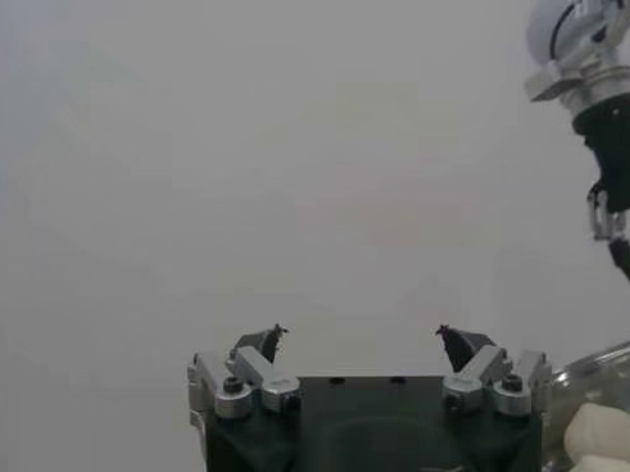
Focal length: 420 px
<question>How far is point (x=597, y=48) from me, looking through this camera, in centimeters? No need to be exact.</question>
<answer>Roughly 40cm from the viewpoint.</answer>
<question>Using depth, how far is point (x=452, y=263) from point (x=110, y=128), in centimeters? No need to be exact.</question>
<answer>About 61cm.</answer>
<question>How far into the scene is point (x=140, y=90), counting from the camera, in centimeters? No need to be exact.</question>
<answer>Its depth is about 71cm.</answer>
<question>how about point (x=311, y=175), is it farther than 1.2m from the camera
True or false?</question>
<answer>false</answer>
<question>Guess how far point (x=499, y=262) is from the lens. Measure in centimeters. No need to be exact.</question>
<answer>Roughly 72cm from the viewpoint.</answer>
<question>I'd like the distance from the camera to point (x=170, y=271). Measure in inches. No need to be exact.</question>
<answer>Roughly 27in.</answer>
